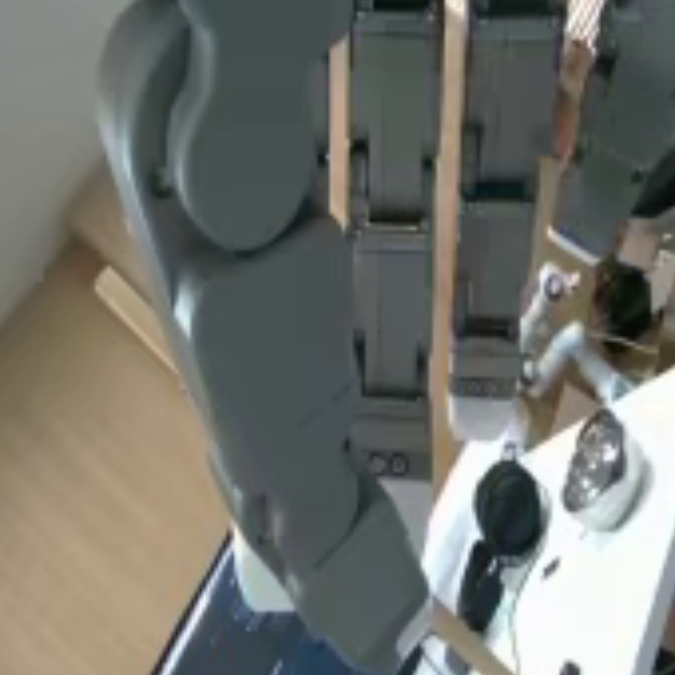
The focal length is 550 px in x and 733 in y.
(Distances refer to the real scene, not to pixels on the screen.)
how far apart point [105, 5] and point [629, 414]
216.0 cm.
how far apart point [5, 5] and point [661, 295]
256.9 cm.
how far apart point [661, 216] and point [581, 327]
49.9 cm.
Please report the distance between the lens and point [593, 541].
67.9 cm.
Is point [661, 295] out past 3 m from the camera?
Nope.
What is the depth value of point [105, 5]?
212.7 cm.
